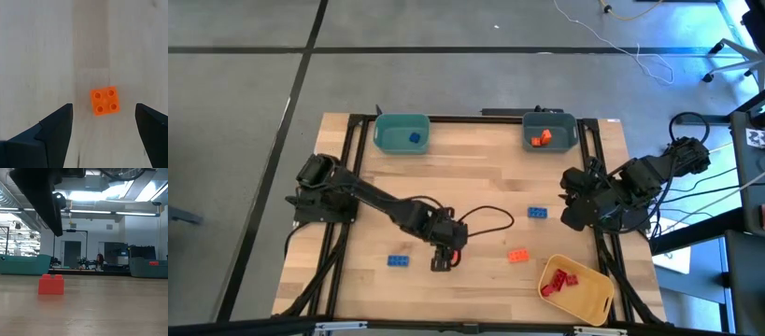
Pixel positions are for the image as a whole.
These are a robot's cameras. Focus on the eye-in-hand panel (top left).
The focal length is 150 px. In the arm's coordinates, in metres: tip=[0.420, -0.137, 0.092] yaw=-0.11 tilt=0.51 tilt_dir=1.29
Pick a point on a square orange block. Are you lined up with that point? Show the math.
Square orange block: at (105, 101)
Where the gripper would land: (92, 111)
Error right in the picture ≈ 0.015 m
Error up in the picture ≈ 0.012 m
Picture right, in the arm's axes = (cos(yaw), sin(yaw)) = (cos(-0.11), sin(-0.11)) = (0.994, -0.110)
Picture up, in the arm's axes = (-sin(yaw), cos(yaw)) = (0.110, 0.994)
Move = error right * picture right + error up * picture up = 0.015 * (0.994, -0.110) + 0.012 * (0.110, 0.994) = (0.016, 0.010) m
New position = tip + move = (0.420, -0.137) + (0.016, 0.010) = (0.436, -0.127) m
Distance to move = sqrt(0.016^2 + 0.010^2) = 0.019 m
Lined up (within 0.02 m)? 0.019 < 0.02, so yes
